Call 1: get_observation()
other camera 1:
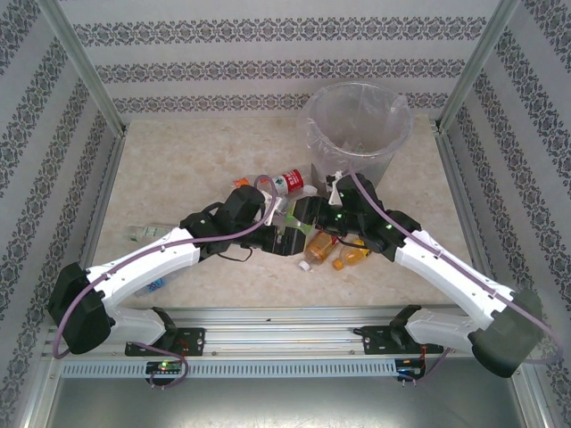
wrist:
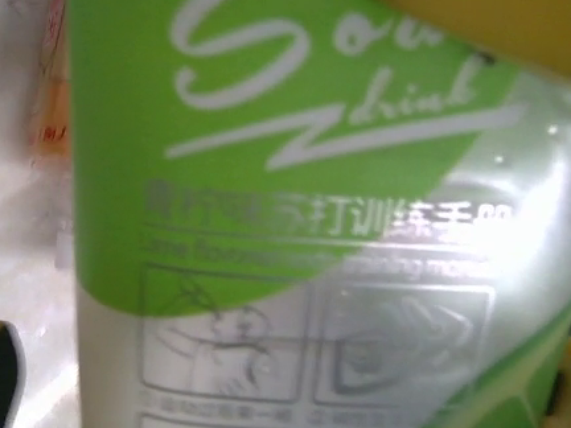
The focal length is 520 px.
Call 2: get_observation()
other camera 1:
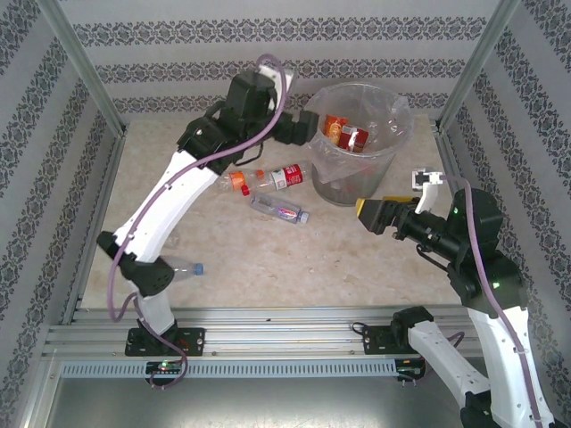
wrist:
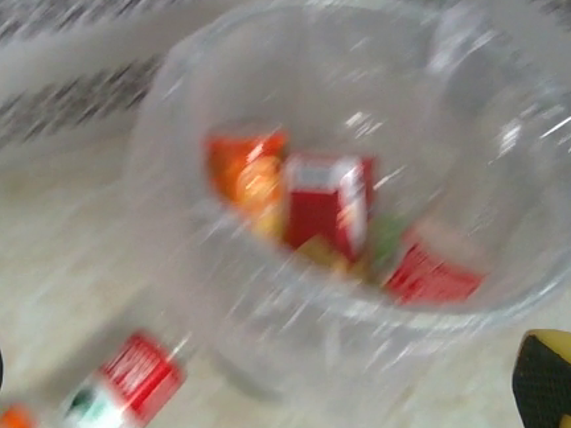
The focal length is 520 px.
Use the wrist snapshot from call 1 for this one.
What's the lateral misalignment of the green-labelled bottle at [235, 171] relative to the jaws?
Probably 3 mm left.
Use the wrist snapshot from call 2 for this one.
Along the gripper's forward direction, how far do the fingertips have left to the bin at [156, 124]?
Something like 204 mm.
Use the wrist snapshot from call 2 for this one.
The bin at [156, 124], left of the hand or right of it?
That's left.
